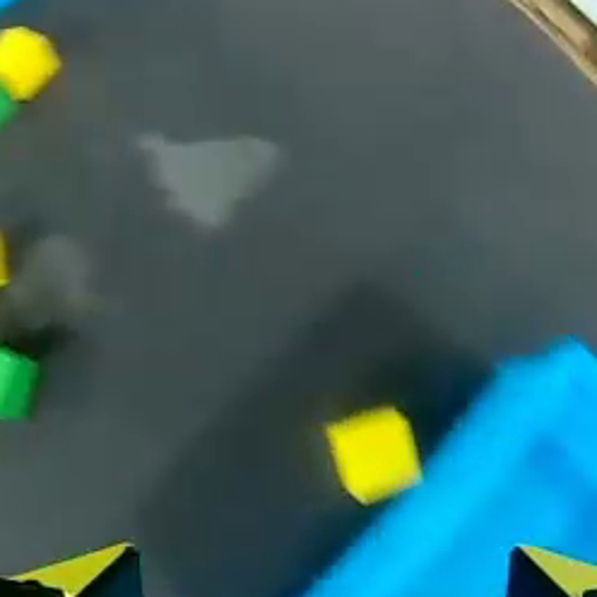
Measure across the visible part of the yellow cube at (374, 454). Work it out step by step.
True size ~ 3.4 cm
Edge pixels: (338, 467), (415, 441)
Apparent size = sqrt((415 - 338)**2 + (467 - 441)**2) = 81 px
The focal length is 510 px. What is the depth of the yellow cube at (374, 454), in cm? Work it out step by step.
Depth = focal length * true size / apparent size = 510 * 3.4 / 81 = 21.4 cm
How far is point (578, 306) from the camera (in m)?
0.261
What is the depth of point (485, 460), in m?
0.180
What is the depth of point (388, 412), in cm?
22.0
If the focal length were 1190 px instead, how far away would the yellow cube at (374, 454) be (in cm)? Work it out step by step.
Depth = focal length * true size / apparent size = 1190 * 3.4 / 81 = 50.0 cm
